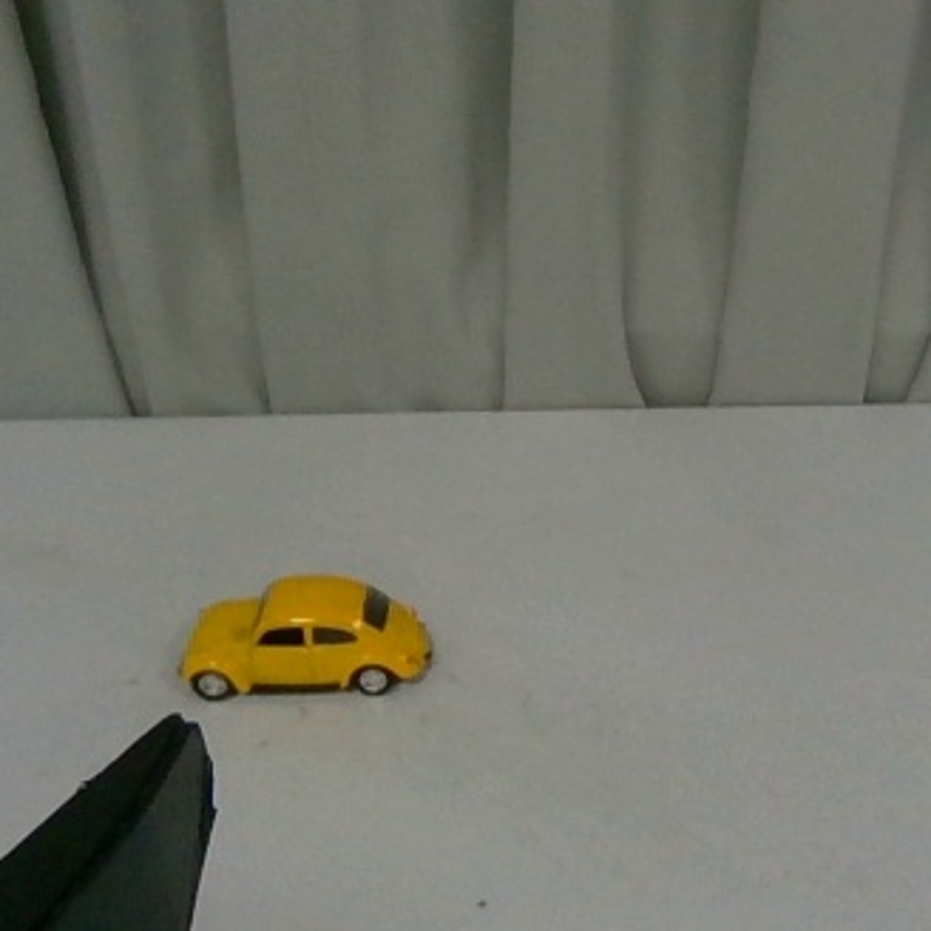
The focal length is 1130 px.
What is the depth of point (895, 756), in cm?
44.0
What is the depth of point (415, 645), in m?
0.463
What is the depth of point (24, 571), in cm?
57.4
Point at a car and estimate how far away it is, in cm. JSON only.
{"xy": [316, 628], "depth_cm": 44.3}
